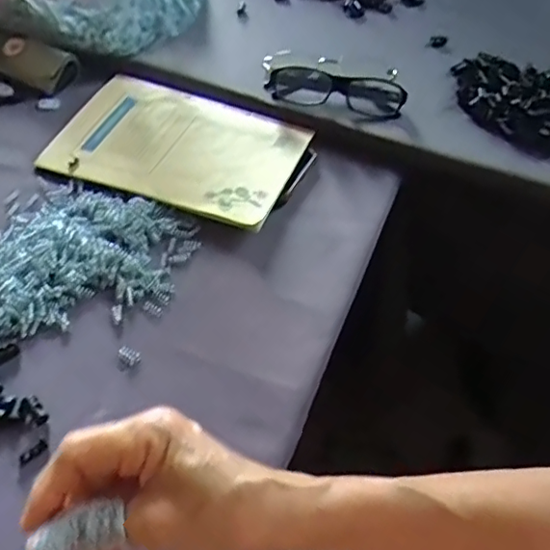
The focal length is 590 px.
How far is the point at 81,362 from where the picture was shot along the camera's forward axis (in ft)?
1.262

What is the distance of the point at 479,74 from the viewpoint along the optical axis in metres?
0.612

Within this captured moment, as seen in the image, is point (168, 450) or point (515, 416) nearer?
point (168, 450)

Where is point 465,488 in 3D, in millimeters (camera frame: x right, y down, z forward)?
(102, 114, 311)

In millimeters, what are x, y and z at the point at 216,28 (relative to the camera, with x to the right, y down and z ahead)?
(-68, -285, 681)

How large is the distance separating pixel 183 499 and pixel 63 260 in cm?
23.3

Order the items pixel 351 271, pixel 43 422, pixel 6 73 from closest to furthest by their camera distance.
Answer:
pixel 43 422 → pixel 351 271 → pixel 6 73

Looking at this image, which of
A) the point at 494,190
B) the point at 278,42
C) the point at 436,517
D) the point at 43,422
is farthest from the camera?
the point at 278,42

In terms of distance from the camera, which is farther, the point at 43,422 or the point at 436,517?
the point at 43,422

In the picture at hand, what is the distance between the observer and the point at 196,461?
0.264 metres

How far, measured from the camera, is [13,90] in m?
0.584

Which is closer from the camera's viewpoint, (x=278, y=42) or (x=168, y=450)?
(x=168, y=450)

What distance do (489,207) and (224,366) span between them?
0.994 feet

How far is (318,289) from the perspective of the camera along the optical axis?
17.16 inches

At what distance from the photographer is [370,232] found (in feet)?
1.573

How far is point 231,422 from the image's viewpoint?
375 mm

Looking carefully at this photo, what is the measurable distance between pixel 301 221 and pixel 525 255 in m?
0.231

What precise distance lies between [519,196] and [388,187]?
0.115 m

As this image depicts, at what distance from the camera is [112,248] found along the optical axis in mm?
441

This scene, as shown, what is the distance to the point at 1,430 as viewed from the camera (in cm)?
35.0

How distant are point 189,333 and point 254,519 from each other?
0.165m

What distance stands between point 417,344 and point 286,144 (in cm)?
36.8

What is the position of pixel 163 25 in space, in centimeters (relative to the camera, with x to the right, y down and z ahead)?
(-11.9, -26.5, 62.6)
